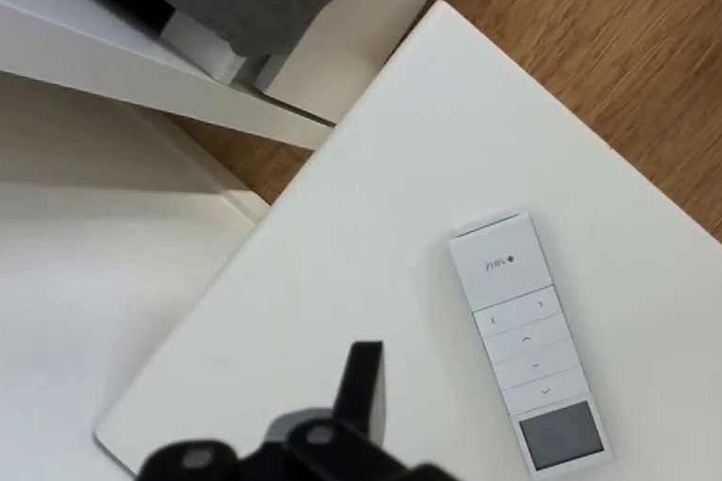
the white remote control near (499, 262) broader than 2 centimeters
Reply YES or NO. YES.
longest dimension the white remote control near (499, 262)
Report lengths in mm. About 128 millimeters.
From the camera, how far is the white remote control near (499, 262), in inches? About 13.0 inches.
